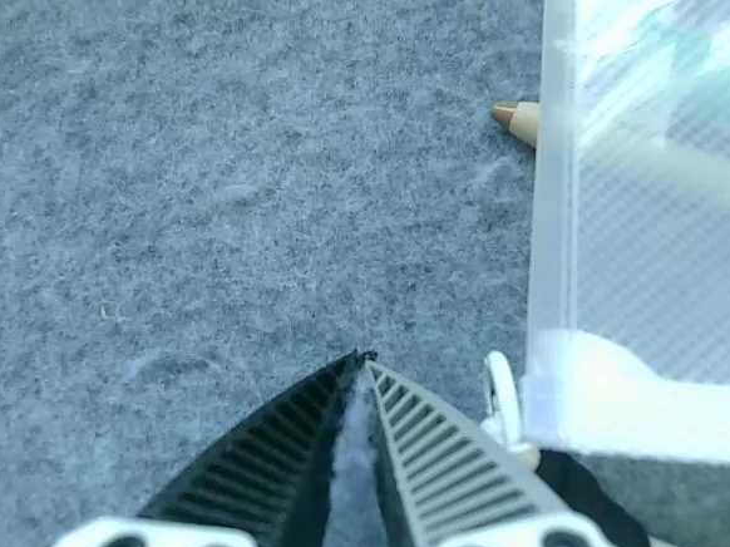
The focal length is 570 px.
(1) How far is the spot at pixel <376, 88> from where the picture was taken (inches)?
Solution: 5.9 inches.
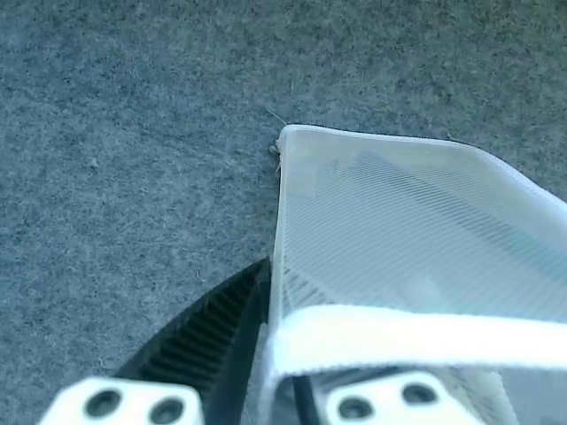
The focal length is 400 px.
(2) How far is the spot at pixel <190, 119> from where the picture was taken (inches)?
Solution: 10.8 inches.
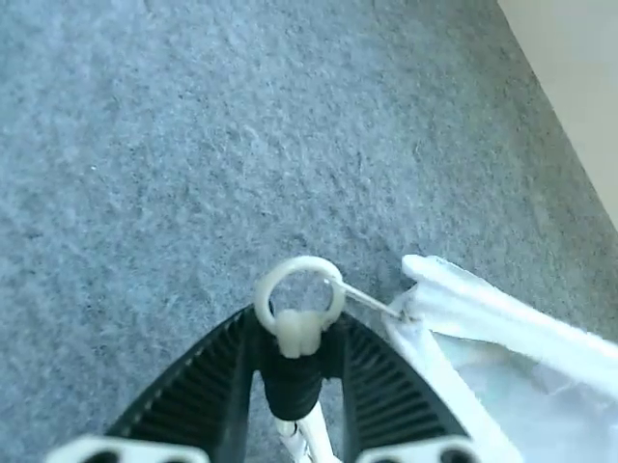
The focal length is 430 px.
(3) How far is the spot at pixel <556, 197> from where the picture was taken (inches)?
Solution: 15.9 inches.
